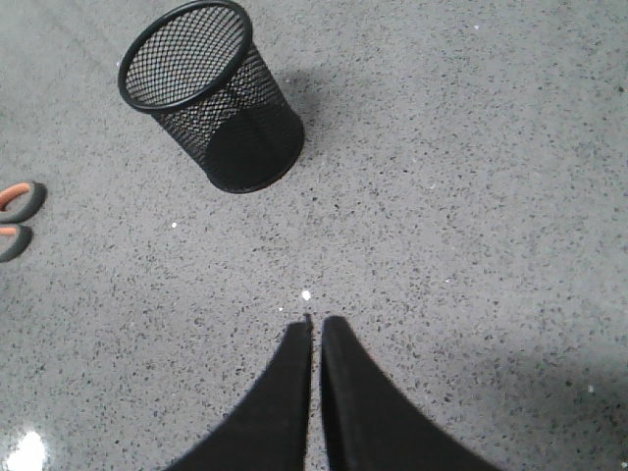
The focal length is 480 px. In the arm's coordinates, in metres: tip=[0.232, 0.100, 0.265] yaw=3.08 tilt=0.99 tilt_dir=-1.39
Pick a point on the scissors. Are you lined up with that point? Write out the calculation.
Scissors: pixel (21, 235)
Where the gripper would land if lowered vertically: (429, 445)
Gap right in the image ≈ -0.298 m
Gap up in the image ≈ 0.179 m
Image right, in the arm's axes = (cos(yaw), sin(yaw)) = (cos(3.08), sin(3.08)) = (-0.998, 0.062)
Image up, in the arm's axes = (-sin(yaw), cos(yaw)) = (-0.062, -0.998)
Move = gap right × image right + gap up × image up = -0.298 × (-0.998, 0.062) + 0.179 × (-0.062, -0.998) = (0.286, -0.197) m
Goal = tip + move = (0.232, 0.100) + (0.286, -0.197) = (0.518, -0.097) m
Length of the move = √(0.286² + (-0.197)²) = 0.347 m
Lined up (within 0.02 m)? 0.347 ≥ 0.02, so no
